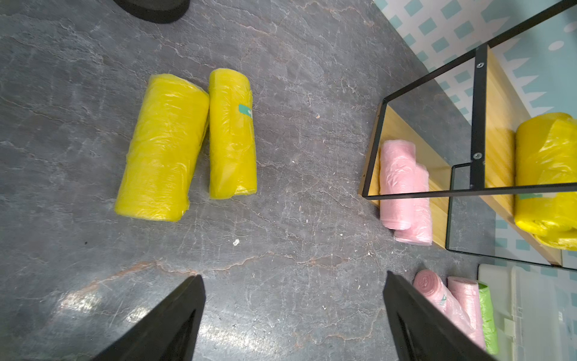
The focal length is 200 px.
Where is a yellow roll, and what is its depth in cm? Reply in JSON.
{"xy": [171, 124], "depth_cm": 19.2}
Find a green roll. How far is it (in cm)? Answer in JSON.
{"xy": [489, 330], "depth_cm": 44.5}
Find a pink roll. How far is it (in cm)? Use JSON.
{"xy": [397, 151], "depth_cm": 35.5}
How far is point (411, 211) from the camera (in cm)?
33.4
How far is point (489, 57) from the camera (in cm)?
27.1
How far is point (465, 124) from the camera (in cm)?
63.0
